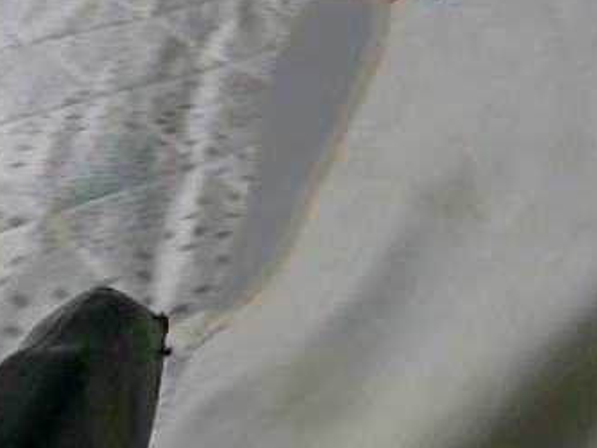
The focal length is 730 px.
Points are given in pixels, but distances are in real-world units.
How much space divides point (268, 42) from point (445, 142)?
40.2cm

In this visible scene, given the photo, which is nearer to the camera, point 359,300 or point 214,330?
point 359,300

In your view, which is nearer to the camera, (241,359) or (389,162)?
(241,359)

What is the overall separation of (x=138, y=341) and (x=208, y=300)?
233mm

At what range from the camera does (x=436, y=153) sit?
7.26 inches

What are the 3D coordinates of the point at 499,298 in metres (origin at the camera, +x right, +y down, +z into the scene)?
(0.041, 0.015, 0.145)

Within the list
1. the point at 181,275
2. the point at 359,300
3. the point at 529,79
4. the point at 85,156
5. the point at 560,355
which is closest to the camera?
the point at 560,355

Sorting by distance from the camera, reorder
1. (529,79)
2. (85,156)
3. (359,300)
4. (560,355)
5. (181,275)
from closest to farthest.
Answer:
(560,355)
(359,300)
(529,79)
(181,275)
(85,156)

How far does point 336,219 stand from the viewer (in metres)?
0.187

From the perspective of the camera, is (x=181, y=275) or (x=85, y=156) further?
(x=85, y=156)

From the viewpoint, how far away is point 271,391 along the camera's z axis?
0.152 meters

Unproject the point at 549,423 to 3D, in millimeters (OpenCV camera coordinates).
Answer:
(47, 38, 133)

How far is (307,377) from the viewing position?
0.494 ft

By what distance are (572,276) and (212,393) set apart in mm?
80

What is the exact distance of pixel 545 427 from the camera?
132 millimetres

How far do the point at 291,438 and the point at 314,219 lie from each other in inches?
2.69

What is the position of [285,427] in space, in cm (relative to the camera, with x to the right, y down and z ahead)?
(-0.3, 4.1, 14.4)

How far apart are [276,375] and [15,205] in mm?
267

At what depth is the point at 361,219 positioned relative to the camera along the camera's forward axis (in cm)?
18.1

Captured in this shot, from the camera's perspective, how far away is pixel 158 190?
15.66 inches

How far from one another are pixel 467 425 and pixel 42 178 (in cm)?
32.3

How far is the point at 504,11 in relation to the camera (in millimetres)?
213

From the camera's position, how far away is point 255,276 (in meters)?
0.197
